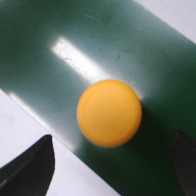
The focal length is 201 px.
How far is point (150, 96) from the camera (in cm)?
18.5
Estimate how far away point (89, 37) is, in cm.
19.5
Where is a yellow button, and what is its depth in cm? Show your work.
Position in the image: (109, 113)
Endpoints: (109, 80), (109, 147)
Size in pixels = 147 - 80 = 67 px
True size ~ 3.9 cm
Distance from the camera = focal length * true size / size in pixels = 201 * 3.9 / 67 = 11.7 cm
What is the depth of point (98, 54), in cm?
19.3
